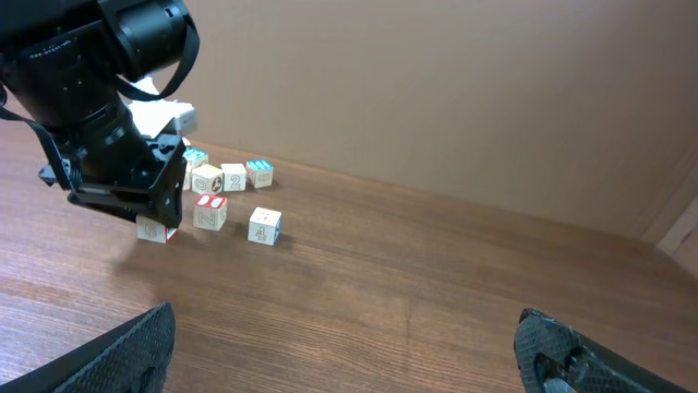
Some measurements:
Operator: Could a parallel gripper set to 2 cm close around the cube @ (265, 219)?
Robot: no
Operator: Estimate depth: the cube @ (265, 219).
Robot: Estimated at 39.8 cm.
